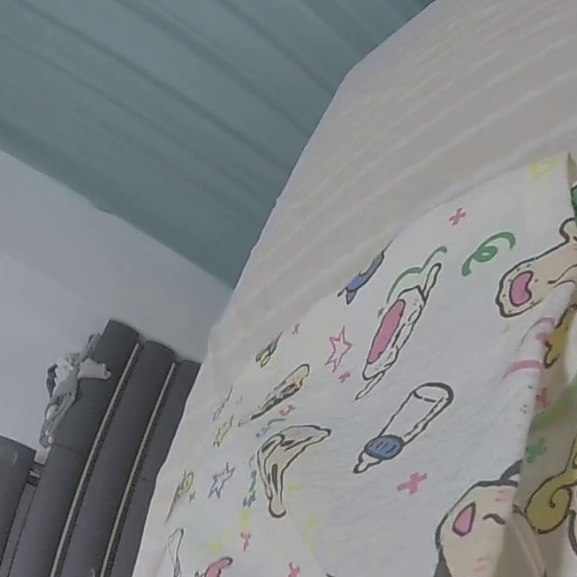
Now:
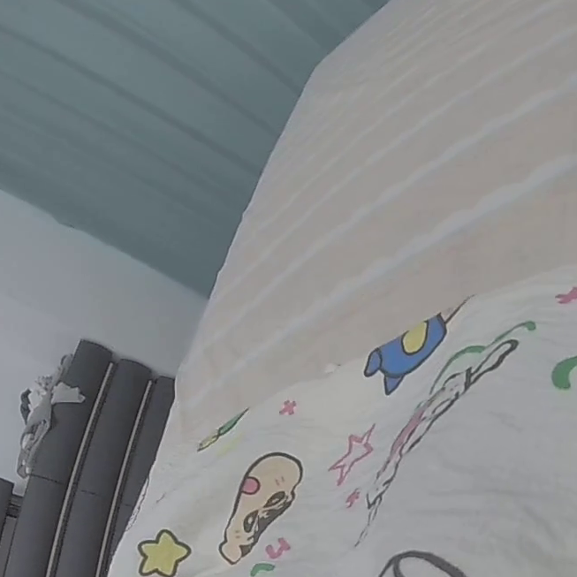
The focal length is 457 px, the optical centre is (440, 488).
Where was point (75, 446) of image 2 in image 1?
[97, 420]
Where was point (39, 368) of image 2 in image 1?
[67, 344]
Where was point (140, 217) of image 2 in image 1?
[174, 206]
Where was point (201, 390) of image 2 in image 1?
[234, 341]
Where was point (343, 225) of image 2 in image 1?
[366, 200]
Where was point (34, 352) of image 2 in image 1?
[63, 330]
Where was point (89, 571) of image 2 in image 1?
[104, 534]
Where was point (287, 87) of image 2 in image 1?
[321, 89]
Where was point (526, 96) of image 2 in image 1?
[517, 96]
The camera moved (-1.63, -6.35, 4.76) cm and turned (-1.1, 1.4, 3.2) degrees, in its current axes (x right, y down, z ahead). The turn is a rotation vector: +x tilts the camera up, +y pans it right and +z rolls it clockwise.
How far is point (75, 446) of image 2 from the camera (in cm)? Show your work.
Same point in image 1: (97, 420)
Lens distortion: too large to triangulate
Estimated depth ≈ 142.8 cm
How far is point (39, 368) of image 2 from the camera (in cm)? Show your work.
Same point in image 1: (67, 344)
Lens distortion: too large to triangulate
Estimated depth ≈ 154.5 cm
